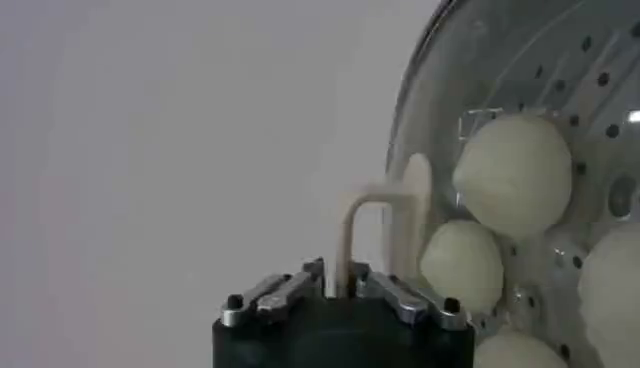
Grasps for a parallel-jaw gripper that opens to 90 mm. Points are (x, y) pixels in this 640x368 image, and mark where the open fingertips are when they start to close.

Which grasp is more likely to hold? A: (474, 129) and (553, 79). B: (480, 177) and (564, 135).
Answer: B

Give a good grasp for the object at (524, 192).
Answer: [[501, 241], [518, 105]]

